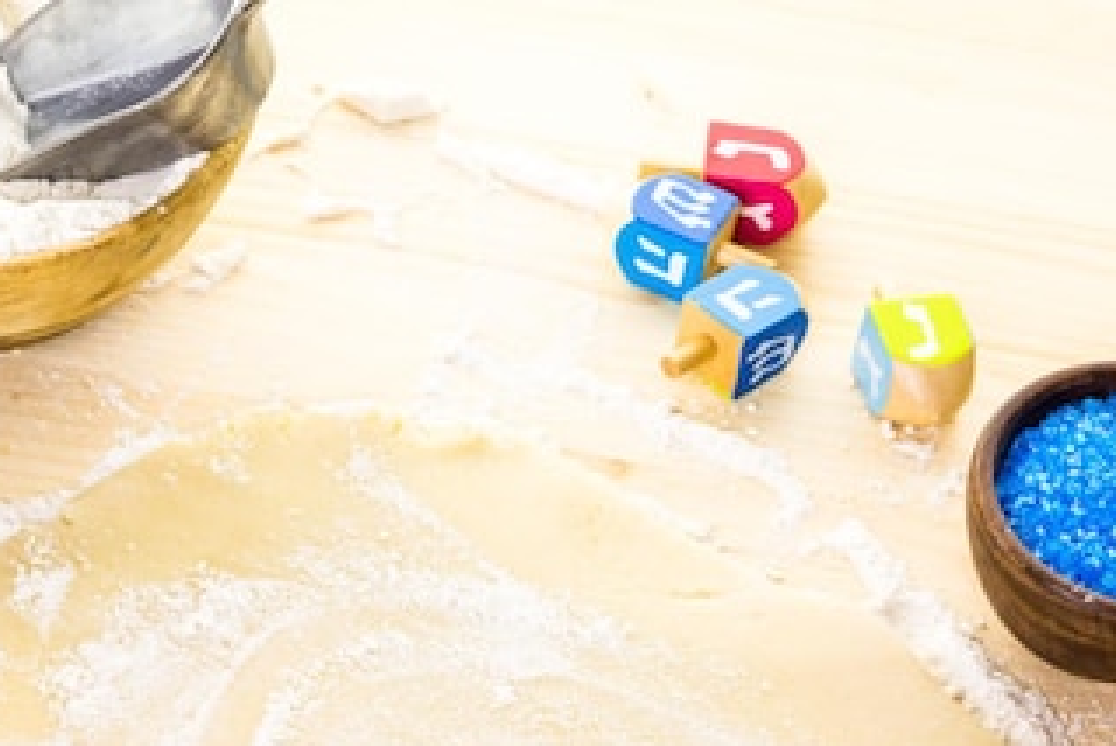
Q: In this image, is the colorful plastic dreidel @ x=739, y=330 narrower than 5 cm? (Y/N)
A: Y
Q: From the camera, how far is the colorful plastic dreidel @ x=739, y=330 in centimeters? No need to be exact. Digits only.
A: 81
